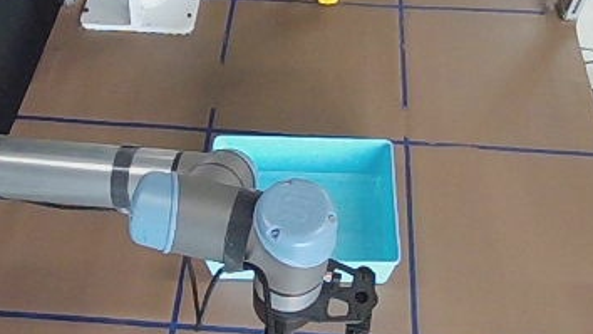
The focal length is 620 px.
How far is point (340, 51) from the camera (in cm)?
138.6
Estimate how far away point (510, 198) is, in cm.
116.3
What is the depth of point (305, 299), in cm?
63.5
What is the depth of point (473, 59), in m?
1.37
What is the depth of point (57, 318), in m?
1.03
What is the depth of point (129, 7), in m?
1.42
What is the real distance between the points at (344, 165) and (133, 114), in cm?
44.9
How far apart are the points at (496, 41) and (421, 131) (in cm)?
32.6
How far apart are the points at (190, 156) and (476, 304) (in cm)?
59.9
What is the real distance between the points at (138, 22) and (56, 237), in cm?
54.0
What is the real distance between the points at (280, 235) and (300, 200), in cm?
3.8
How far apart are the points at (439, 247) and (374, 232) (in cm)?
11.8
